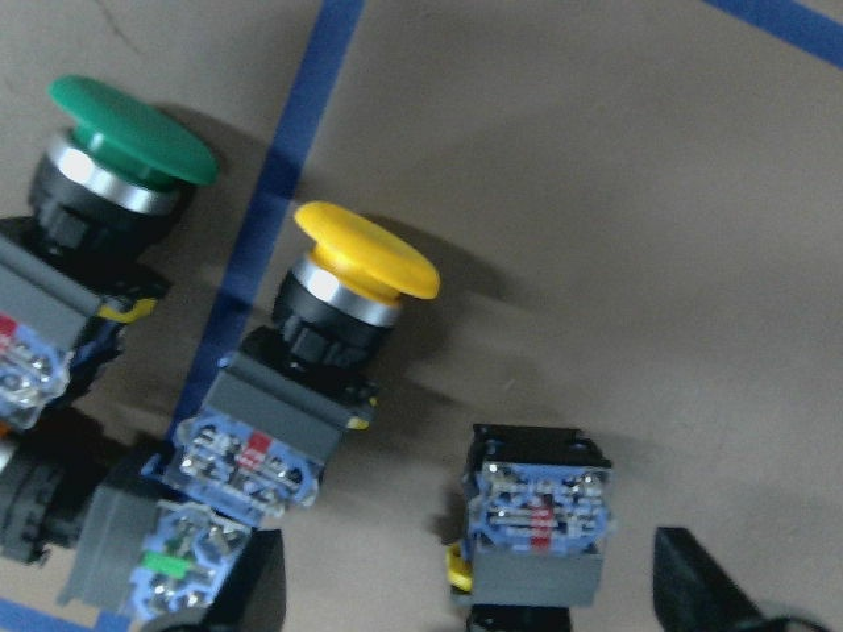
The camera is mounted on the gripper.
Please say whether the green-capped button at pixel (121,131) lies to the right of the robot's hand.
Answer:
Nope
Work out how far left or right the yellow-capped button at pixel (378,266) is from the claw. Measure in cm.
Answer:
Left by 2.3 cm
